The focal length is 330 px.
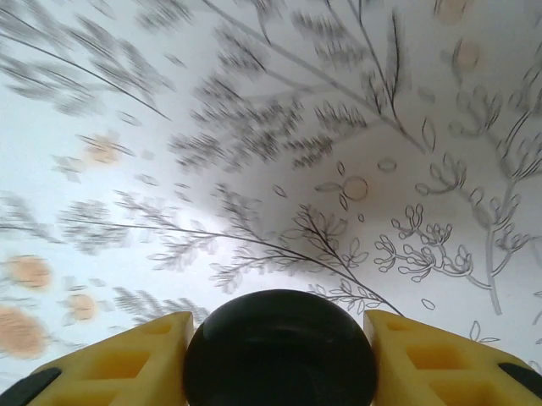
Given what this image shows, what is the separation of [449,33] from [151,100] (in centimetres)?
10.2

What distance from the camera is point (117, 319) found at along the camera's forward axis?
15.0 centimetres

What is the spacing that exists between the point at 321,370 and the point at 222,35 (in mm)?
103

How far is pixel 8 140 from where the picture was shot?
127mm

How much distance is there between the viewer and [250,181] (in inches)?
4.89

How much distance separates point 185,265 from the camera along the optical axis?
138 mm

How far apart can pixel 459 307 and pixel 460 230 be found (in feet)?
0.113

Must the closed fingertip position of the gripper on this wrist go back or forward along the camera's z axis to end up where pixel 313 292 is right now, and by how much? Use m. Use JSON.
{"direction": "forward", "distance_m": 0.044}

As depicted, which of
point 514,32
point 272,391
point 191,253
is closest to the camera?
point 272,391

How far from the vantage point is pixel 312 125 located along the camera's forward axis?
116 millimetres

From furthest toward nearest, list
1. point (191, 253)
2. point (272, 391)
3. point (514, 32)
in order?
point (191, 253) → point (514, 32) → point (272, 391)

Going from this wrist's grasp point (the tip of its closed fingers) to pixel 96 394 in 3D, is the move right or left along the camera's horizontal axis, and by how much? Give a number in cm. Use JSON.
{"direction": "left", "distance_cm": 3.3}

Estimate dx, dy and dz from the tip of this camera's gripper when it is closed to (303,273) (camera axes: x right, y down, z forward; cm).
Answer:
(1.1, -0.7, 4.1)

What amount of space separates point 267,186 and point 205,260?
0.041 metres

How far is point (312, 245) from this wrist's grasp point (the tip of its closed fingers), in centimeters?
4.4

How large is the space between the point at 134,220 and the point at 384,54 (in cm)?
11.1

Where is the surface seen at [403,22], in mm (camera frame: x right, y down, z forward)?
(41, -57, 104)

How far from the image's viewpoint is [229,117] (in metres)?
0.117

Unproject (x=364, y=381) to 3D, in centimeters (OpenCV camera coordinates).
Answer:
(2.1, 4.1, 7.5)

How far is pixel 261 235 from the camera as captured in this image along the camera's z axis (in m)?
0.131

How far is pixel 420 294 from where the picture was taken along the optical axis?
0.438 ft

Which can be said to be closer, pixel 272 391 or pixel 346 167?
pixel 272 391

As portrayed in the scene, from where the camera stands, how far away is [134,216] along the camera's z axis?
132mm

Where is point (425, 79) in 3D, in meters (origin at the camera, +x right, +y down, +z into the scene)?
(0.050, -0.041, 0.108)

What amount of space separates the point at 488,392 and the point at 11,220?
0.171 metres

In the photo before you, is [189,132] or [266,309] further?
[189,132]

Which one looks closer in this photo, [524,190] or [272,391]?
[272,391]
